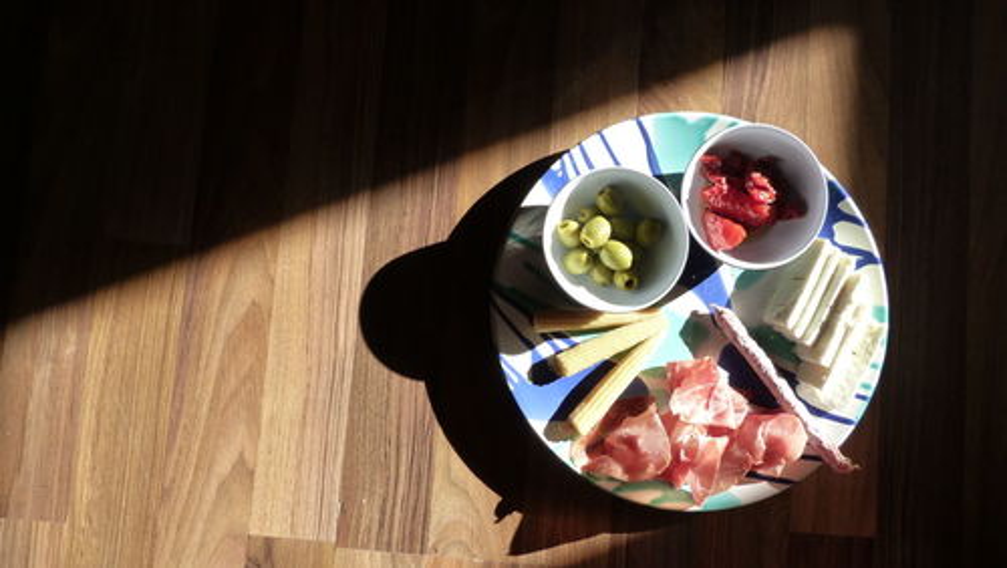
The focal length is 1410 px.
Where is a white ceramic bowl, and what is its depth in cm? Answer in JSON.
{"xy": [653, 258], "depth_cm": 90.4}
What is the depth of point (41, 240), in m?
1.01
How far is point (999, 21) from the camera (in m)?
1.04
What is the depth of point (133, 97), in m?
1.02
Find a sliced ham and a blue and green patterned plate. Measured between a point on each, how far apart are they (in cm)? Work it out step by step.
Sliced ham: pixel (691, 436), depth ~ 91.3 cm
Blue and green patterned plate: pixel (681, 307), depth ~ 93.0 cm
Offset in the image plane ~ 8.4 cm
Depth offset = 93.0 - 91.3 = 1.7 cm
Straight-line distance = sqrt(offset in the image plane**2 + depth offset**2) = sqrt(8.4**2 + 1.7**2) = 8.6 cm
